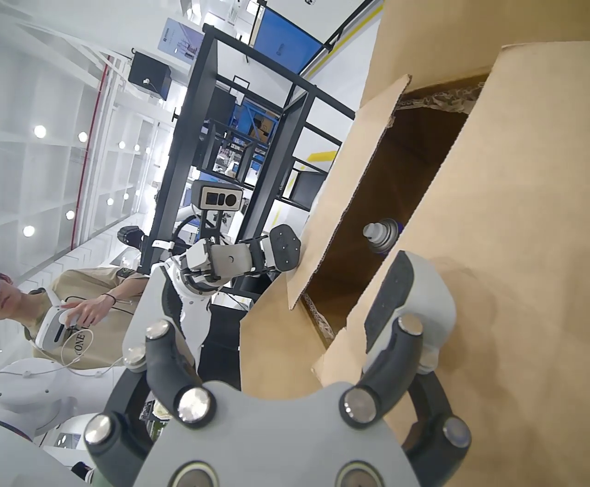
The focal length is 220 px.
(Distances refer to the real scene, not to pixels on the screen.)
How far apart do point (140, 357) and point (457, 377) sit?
0.133 meters

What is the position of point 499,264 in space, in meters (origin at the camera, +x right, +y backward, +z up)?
(0.097, -0.098, -0.009)

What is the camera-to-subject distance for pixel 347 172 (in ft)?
0.783

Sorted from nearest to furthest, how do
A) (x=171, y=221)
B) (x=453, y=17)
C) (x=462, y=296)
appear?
(x=462, y=296) → (x=453, y=17) → (x=171, y=221)

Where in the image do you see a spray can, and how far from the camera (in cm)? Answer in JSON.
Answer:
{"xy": [381, 233], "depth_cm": 24.1}

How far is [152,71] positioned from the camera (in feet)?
8.557

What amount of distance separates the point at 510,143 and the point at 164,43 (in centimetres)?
387.1

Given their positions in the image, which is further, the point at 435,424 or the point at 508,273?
the point at 508,273

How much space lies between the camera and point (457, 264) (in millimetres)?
113

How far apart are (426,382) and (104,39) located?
4076 millimetres

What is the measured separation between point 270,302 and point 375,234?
0.171 meters

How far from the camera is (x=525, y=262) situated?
89 mm

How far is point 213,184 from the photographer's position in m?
0.295

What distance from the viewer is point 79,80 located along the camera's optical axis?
344.4cm

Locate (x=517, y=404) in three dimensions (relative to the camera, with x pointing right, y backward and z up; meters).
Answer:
(0.091, -0.080, -0.063)

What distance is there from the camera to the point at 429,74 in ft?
0.545

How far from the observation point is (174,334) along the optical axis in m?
0.078

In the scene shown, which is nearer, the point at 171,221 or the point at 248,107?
the point at 171,221
